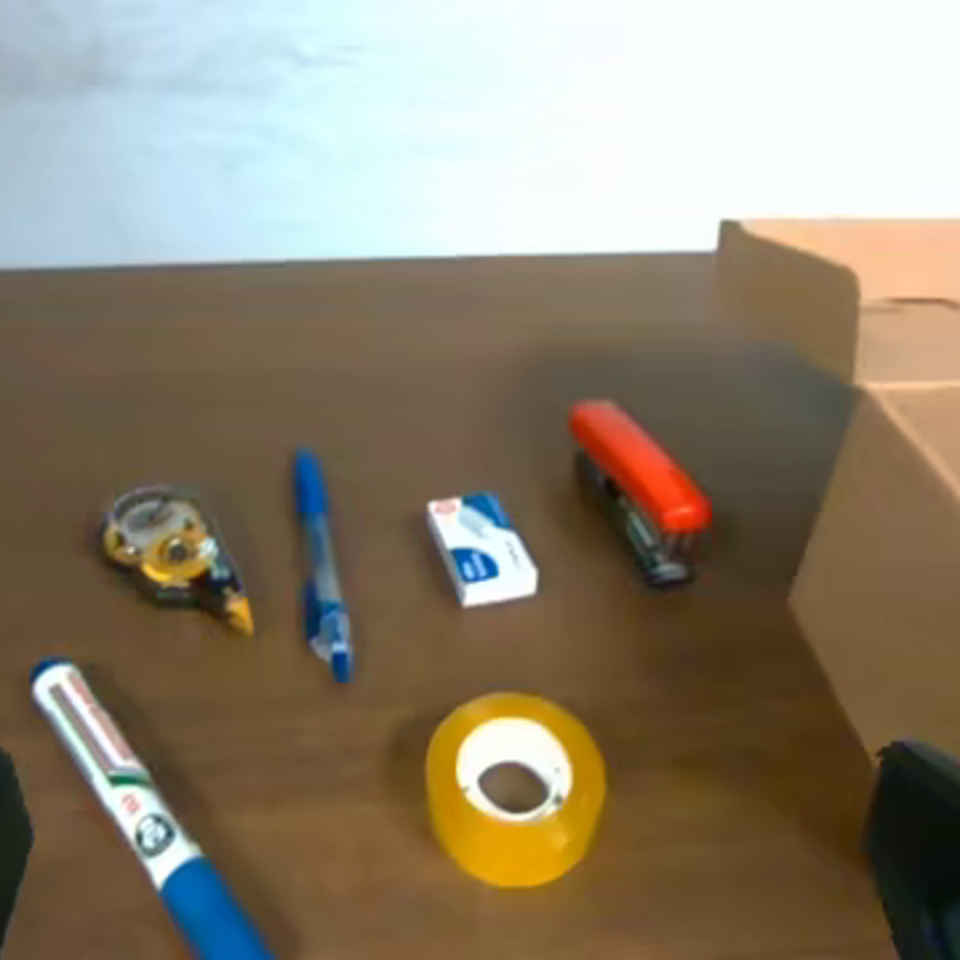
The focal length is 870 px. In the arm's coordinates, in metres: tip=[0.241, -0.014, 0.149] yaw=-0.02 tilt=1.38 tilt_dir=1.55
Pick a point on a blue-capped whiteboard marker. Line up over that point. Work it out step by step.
Blue-capped whiteboard marker: pixel (198, 902)
Going straight down, the gripper lands: below the picture
Offset right in the picture: about -0.066 m
Offset up in the picture: about 0.063 m
Picture right, in the arm's axes = (cos(yaw), sin(yaw)) = (cos(-0.02), sin(-0.02)) = (1.000, -0.020)
Picture up, in the arm's axes = (-sin(yaw), cos(yaw)) = (0.020, 1.000)
Move = offset right * picture right + offset up * picture up = -0.066 * (1.000, -0.020) + 0.063 * (0.020, 1.000) = (-0.065, 0.064) m
Target = tip + move = (0.241, -0.014) + (-0.065, 0.064) = (0.176, 0.050) m
Length of the move = sqrt((-0.065)^2 + 0.064^2) = 0.091 m
Lined up already (within 0.02 m)? 0.091 >= 0.02, so no
